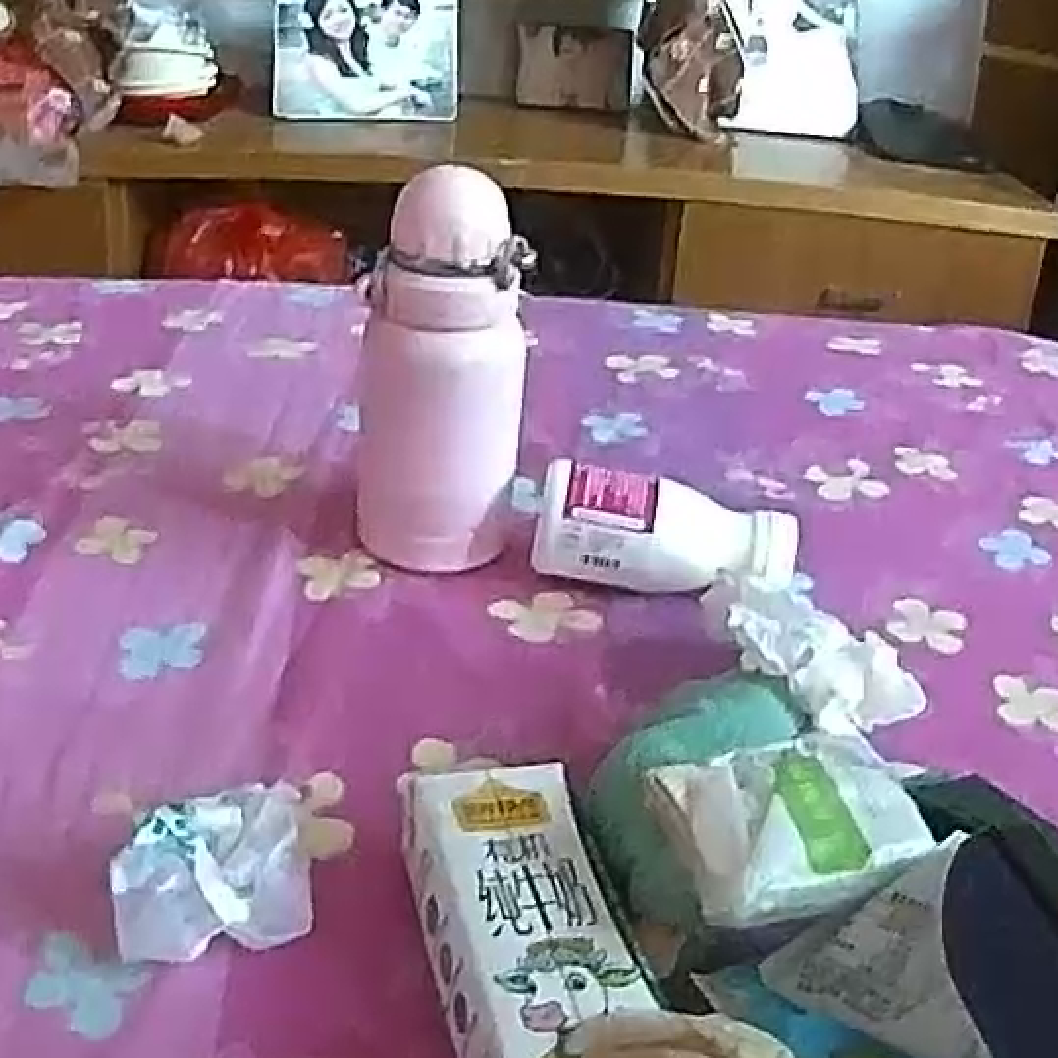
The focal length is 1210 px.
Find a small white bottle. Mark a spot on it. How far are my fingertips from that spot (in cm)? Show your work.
Where the fingertips would meet: at (437, 821), depth ≈ 13.1 cm
Small white bottle: at (613, 529), depth ≈ 48.6 cm
Forward = object depth - fingertip depth = 48.6 - 13.1 = 35.5 cm
Right of the fingertips ≈ 7.0 cm
Down from the fingertips ≈ -2.6 cm
Straight-line distance = √(forward² + right² + down²) = √(35.5² + 7.0² + (-2.6)²) = 36.3 cm
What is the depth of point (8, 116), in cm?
136.3
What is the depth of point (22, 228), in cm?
143.1
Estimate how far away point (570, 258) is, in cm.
164.7
